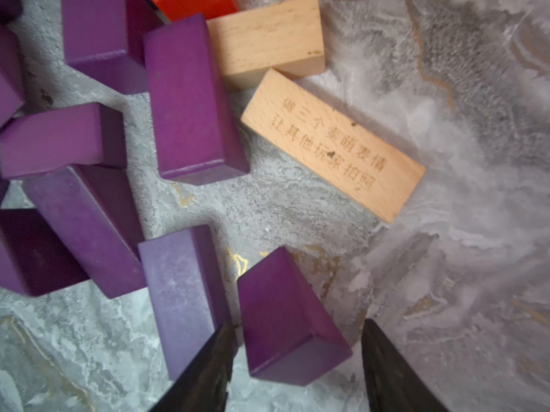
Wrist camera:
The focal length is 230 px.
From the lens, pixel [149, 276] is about 4.4 in away.
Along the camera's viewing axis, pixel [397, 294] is 4.0 in out.
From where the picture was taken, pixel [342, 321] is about 4.2 in away.
